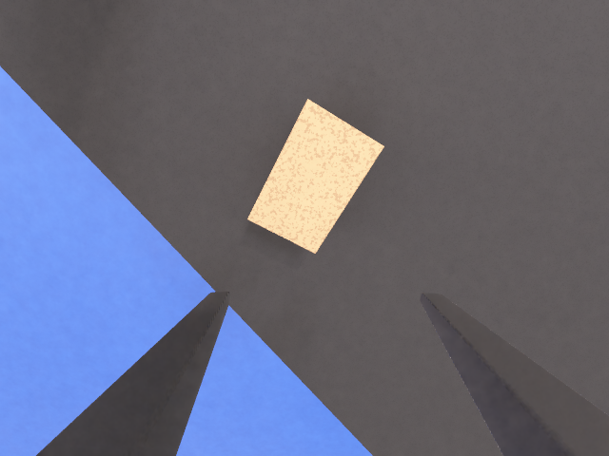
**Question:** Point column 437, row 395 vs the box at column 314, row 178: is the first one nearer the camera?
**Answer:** No.

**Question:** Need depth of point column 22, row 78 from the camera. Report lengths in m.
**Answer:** Around 0.230m.

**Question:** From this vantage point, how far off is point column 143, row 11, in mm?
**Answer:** It's roughly 211mm from the lens.

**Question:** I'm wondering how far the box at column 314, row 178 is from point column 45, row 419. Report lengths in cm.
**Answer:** Roughly 236.3cm in a straight line.

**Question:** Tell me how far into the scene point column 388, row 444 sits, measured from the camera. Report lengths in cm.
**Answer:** Around 41.8cm.

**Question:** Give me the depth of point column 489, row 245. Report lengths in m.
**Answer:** Close to 0.284m.

